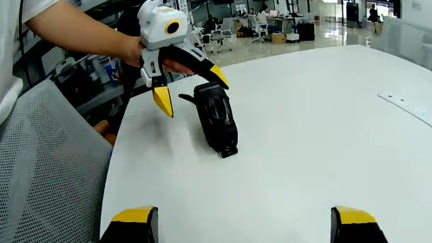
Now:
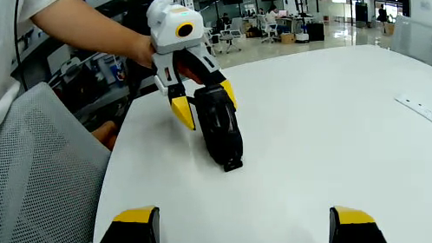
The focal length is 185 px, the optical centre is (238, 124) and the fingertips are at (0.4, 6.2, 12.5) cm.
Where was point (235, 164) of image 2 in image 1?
[232, 151]
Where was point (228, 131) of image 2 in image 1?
[225, 122]
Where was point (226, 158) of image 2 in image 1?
[224, 146]
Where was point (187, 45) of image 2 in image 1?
[174, 41]
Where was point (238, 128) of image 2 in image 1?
[233, 120]
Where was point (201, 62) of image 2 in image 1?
[188, 53]
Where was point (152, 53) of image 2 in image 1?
[141, 49]
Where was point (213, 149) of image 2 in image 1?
[212, 138]
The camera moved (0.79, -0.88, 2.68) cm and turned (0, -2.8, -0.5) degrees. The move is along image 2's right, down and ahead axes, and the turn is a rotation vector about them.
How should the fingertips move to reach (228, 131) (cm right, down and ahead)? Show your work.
Same point in image 1: (225, 122)
Lens distortion: small
Without the rotation = (225, 122) rotated by (0, 2.8, 0.5) degrees = (234, 122)
Disparity in y = 122 - 131 = -9 px, too small to triangulate
Depth ≈ 21.0 cm
Right of the camera = (x - centre x) × depth / focal length = (228 - 238) × 21.0 / 185 = -1.1 cm
Down from the camera = (y - centre y) × depth / focal length = (131 - 124) × 21.0 / 185 = 0.8 cm
From the fingertips = (right, down, depth) - fingertips = (-1.1, 0.8, 21.0) - (0.4, 6.2, 12.5) = (-1.5, -5.4, 8.5) cm
Between the fingers? no
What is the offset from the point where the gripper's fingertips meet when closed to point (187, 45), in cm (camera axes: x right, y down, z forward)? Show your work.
Same point in image 1: (174, 41)
Lens distortion: too large to triangulate
Depth ≈ 26.1 cm
Right of the camera ≈ -7.9 cm
Down from the camera ≈ -12.2 cm
From the fingertips = (right, down, depth) - fingertips = (-7.9, -12.2, 26.1) - (0.4, 6.2, 12.5) = (-8.3, -18.4, 13.6) cm
Between the fingers? no
